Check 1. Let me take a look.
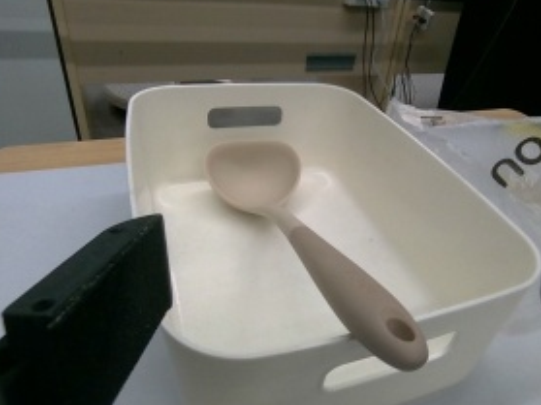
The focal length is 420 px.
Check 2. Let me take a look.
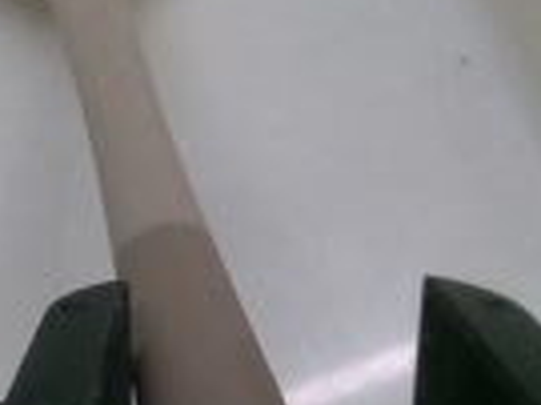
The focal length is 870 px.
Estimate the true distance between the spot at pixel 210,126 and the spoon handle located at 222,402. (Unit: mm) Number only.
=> 134
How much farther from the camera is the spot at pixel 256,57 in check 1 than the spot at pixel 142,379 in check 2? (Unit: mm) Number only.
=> 1429
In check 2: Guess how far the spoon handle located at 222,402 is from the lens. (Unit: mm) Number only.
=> 84
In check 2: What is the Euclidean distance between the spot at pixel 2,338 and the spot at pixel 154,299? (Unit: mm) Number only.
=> 95
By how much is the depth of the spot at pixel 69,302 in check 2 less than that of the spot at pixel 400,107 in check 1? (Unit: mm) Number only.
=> 466
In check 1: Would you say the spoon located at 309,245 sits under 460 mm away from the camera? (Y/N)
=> Y
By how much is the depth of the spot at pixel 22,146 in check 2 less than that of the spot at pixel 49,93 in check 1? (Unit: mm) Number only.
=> 1116
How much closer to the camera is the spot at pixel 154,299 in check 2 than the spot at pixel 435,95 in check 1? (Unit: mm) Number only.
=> 1780
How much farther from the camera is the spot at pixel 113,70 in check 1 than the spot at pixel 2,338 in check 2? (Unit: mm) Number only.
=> 1193
